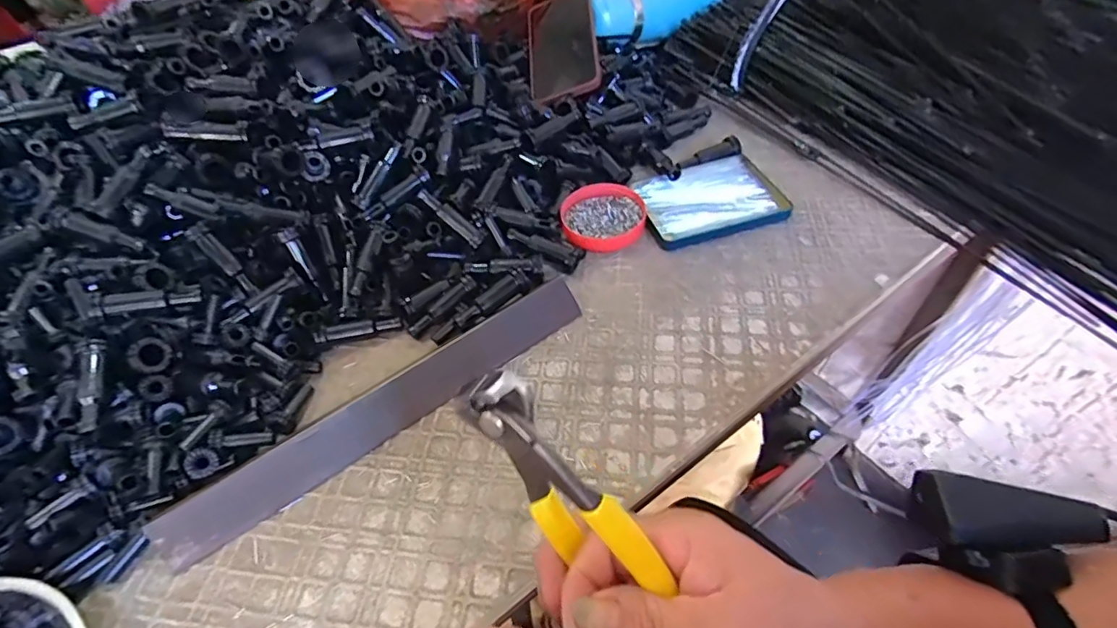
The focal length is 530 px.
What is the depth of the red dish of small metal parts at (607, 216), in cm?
48.1
